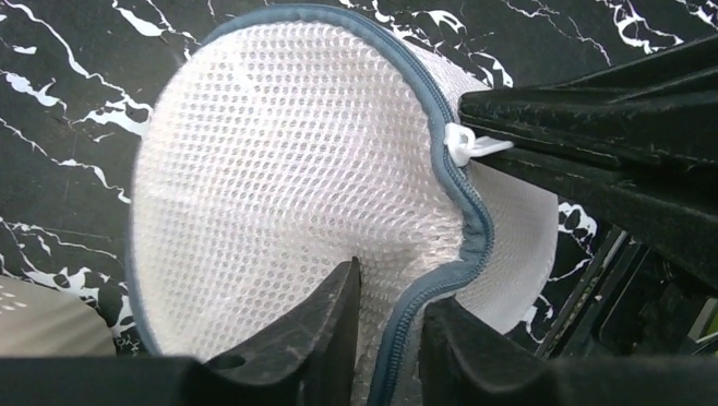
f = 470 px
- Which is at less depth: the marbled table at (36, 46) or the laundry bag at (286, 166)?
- Of the laundry bag at (286, 166) and the marbled table at (36, 46), the one nearer the lens is the laundry bag.
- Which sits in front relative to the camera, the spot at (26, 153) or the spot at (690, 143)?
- The nearer to the camera, of the spot at (26, 153) and the spot at (690, 143), is the spot at (690, 143).
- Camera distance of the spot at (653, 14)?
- Seen from the camera, the spot at (653, 14) lies at a depth of 35.6 cm.
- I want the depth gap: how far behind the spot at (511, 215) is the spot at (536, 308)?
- The depth gap between the spot at (511, 215) and the farther spot at (536, 308) is 17.6 cm.
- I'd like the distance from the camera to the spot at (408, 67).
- Looking through the camera, the spot at (408, 67) is about 13.0 cm away.
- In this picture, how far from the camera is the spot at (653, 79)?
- The z-distance from the camera to the spot at (653, 79) is 12.2 cm.
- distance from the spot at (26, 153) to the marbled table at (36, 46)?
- The Euclidean distance from the spot at (26, 153) to the marbled table at (36, 46) measures 6.2 cm.
